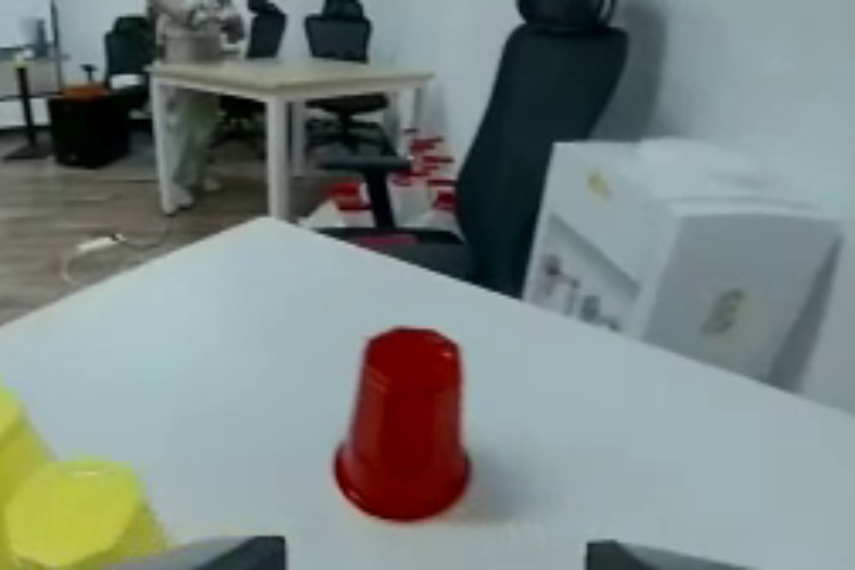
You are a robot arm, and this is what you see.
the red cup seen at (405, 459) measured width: 5.0 centimeters
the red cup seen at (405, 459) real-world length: 9.3 centimeters
